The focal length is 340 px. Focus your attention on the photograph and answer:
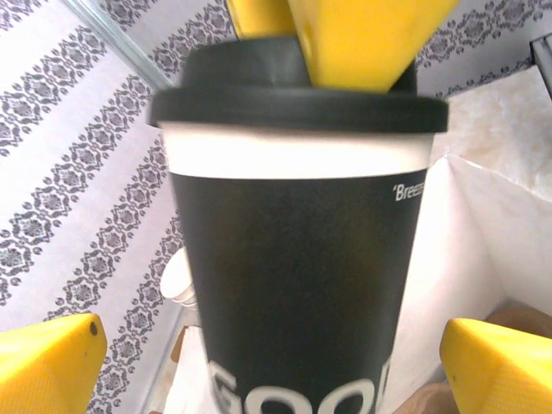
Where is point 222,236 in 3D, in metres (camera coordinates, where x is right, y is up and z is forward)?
(-0.012, -0.007, 0.085)

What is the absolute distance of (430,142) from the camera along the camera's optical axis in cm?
8.6

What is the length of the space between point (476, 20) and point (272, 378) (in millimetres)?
728

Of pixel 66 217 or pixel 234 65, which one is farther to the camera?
pixel 66 217

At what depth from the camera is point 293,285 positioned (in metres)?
0.083

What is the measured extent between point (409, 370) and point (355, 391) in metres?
0.298

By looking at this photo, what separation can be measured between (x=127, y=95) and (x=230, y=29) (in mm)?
290

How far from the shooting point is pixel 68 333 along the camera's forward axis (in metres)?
0.079

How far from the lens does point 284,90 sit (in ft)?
0.218

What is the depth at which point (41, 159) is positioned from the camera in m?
0.628

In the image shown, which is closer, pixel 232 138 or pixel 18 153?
pixel 232 138

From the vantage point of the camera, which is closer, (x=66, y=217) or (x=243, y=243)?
(x=243, y=243)

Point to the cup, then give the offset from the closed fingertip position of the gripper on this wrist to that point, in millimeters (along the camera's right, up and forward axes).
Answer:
(294, 259), offset (5, 23, -13)

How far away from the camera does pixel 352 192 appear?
76 mm

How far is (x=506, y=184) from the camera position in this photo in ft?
0.642

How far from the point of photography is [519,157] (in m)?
0.488

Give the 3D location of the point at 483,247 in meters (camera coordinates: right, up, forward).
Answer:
(0.172, -0.031, 0.272)

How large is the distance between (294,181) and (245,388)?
66mm
